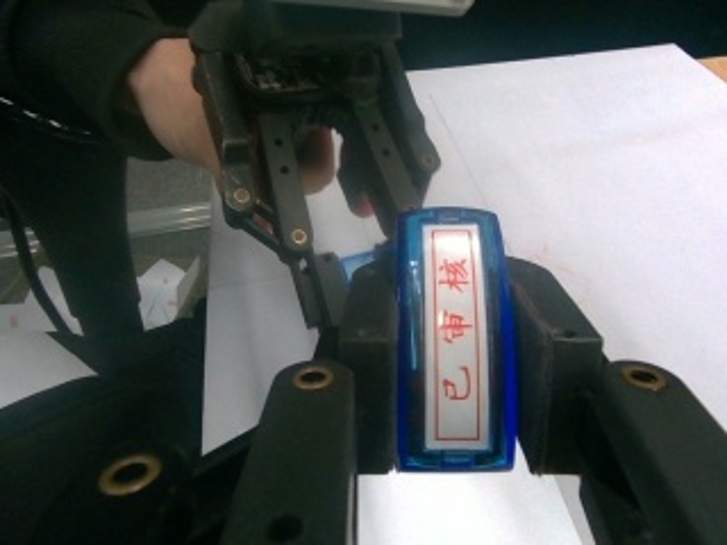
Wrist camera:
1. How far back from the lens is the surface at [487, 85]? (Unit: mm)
The camera is 471 mm from the surface at [487, 85].
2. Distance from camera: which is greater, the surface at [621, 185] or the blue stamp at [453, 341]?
Probably the surface at [621, 185].
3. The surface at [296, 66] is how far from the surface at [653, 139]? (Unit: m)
Straight line: 0.358 m.
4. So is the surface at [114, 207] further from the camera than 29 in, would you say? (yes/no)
no
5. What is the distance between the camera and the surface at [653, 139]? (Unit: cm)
About 40.2 cm from the camera.
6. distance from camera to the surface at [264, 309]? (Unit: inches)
Somewhere near 12.2 in.
